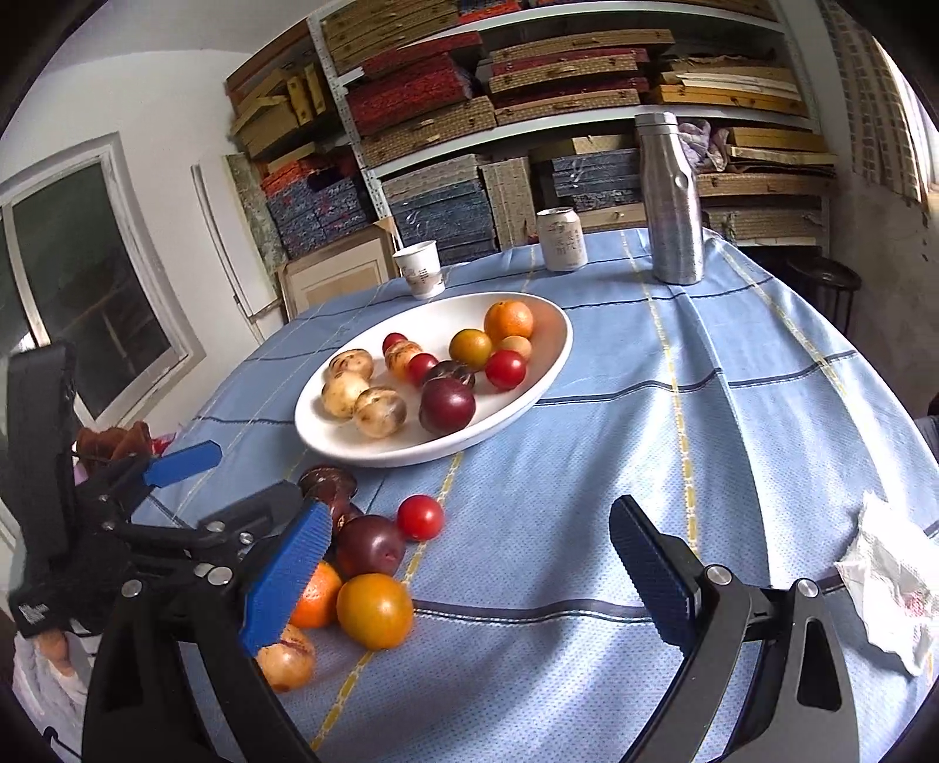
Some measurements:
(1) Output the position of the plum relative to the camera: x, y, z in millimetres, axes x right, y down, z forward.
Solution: (-53, 75, 170)
